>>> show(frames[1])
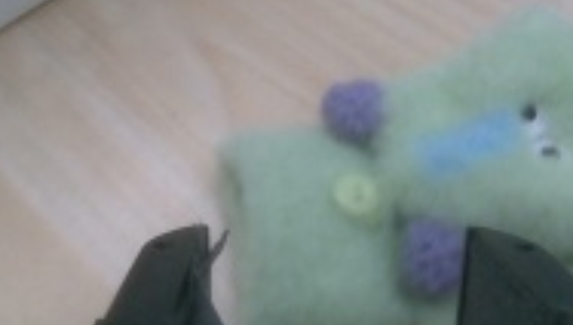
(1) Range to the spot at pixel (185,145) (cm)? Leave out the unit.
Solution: 18
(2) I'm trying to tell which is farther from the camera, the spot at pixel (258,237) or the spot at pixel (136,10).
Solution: spot at pixel (136,10)
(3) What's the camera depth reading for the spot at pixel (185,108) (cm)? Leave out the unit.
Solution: 19
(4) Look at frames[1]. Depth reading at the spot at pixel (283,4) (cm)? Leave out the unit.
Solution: 21
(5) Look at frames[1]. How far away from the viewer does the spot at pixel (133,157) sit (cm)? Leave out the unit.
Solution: 18
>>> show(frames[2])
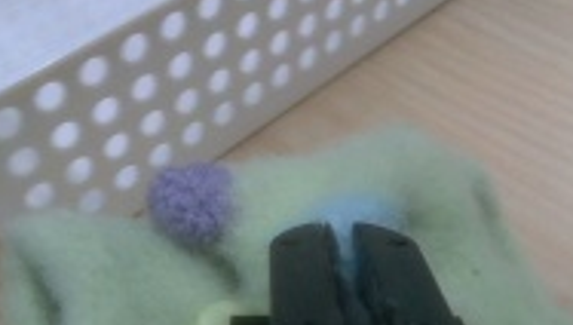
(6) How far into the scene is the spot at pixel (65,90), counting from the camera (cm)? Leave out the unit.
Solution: 19
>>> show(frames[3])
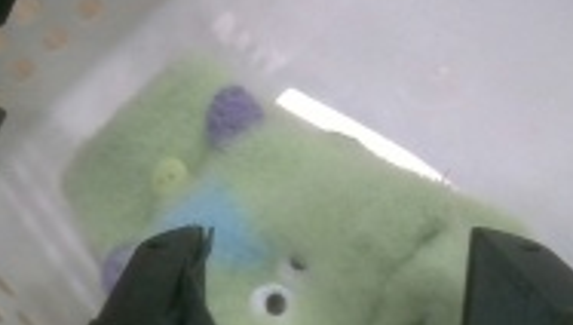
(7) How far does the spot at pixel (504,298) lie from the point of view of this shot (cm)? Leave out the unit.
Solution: 9
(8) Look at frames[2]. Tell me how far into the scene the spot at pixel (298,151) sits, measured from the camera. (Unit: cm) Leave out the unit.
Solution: 27
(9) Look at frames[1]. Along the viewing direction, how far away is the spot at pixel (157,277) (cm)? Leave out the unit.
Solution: 8
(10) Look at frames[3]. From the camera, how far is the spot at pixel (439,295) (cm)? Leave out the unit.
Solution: 13
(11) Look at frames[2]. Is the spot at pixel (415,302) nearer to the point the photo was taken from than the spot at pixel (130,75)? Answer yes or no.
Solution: yes
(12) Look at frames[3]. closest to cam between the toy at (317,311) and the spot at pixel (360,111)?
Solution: toy at (317,311)
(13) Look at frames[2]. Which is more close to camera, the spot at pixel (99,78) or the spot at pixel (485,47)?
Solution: spot at pixel (99,78)
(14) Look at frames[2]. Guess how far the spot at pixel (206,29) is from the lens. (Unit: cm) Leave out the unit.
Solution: 22
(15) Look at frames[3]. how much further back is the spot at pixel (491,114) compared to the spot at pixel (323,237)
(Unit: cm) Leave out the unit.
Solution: 6
